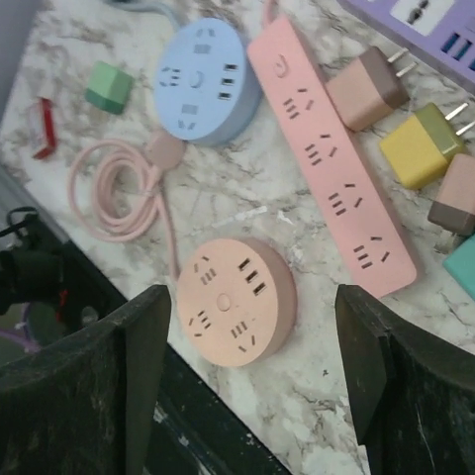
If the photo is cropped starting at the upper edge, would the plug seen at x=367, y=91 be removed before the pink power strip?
yes
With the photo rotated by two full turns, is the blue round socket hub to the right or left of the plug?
left
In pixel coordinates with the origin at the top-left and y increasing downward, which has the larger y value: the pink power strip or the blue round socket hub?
the pink power strip
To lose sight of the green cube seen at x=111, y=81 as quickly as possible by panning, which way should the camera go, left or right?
right
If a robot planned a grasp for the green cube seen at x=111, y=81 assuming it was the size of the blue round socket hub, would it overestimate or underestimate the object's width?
overestimate
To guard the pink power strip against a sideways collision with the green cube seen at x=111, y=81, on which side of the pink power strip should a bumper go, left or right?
left
